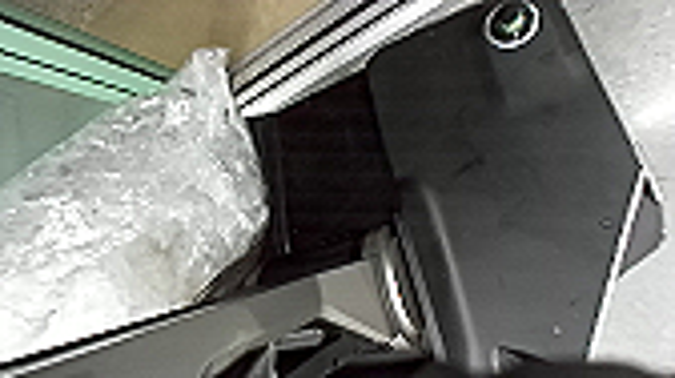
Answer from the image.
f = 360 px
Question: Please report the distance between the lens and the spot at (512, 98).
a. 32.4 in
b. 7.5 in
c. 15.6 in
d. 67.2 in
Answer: c

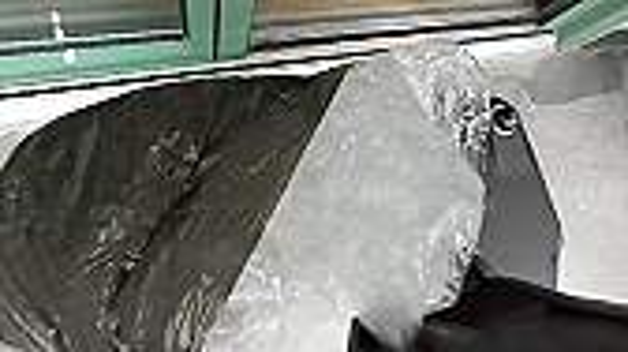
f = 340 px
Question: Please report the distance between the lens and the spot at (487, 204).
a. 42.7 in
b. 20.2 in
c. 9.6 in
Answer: b

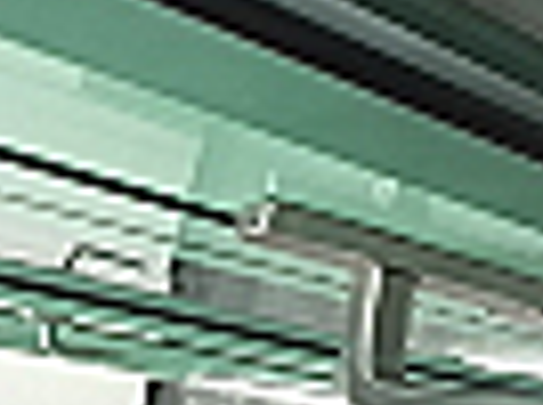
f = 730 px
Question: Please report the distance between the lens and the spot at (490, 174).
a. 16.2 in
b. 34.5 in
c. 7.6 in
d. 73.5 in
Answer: c

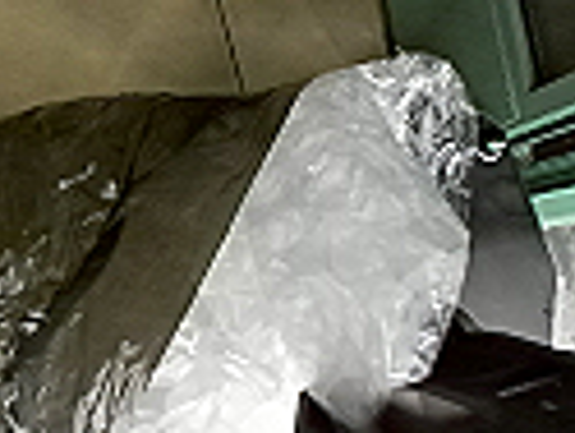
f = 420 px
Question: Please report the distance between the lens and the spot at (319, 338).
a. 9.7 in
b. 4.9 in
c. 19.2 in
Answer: b

